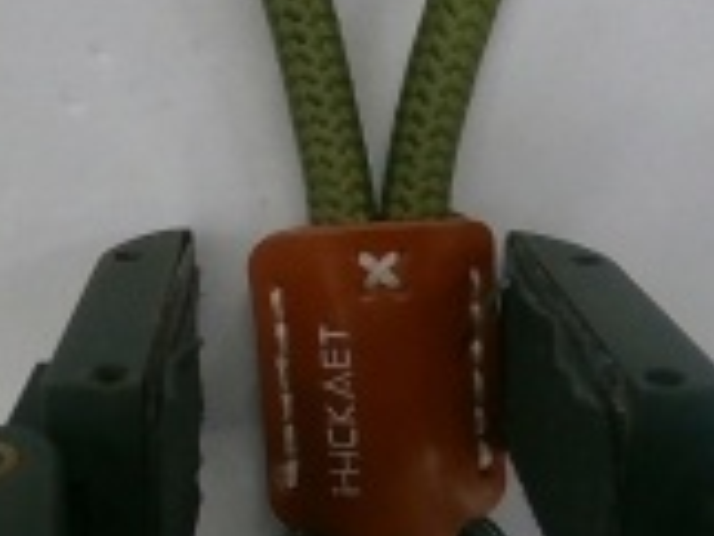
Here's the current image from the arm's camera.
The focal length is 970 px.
**Does point (627, 476) or point (671, 46) sit farther from the camera?**
Farther: point (671, 46)

**Which of the two, point (104, 440) or point (206, 143), is further from the camera?**
point (206, 143)

**Tell me how far it is between point (206, 143) and point (556, 170). Report lengths in mm.**
roughly 39 millimeters

**How far back from the lens is point (556, 170)? Report lengths in mm.**
111 millimeters from the camera.

**What's the camera depth reading for point (68, 516)? Report lengths in mm.**
Roughly 71 millimeters from the viewpoint.

**point (574, 365) further than 100 millimeters from cam
Yes or no?**
No.

